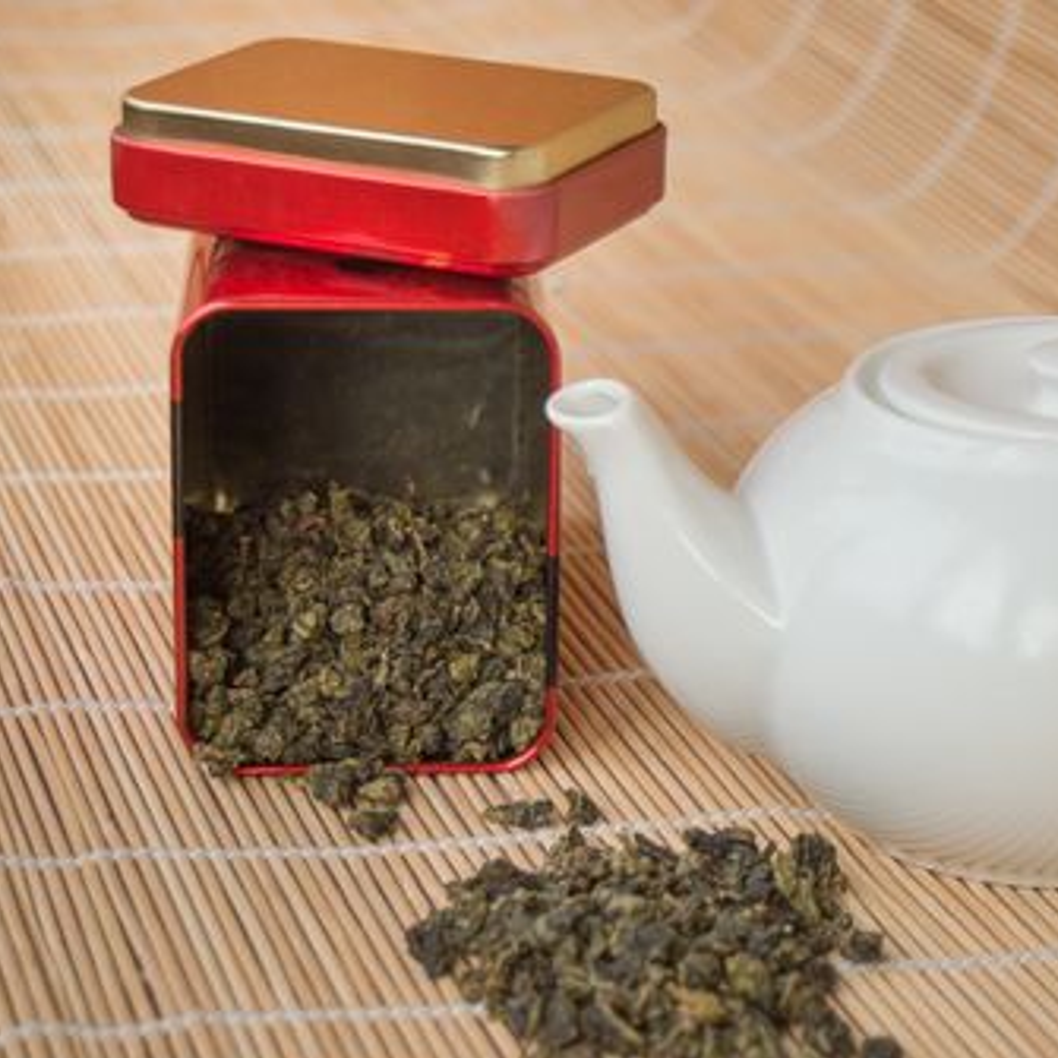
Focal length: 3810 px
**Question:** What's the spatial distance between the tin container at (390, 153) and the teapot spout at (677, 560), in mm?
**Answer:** approximately 105 millimeters

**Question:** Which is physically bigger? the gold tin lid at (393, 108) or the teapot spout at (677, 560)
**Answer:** the gold tin lid

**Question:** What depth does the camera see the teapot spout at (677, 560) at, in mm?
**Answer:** approximately 781 millimeters

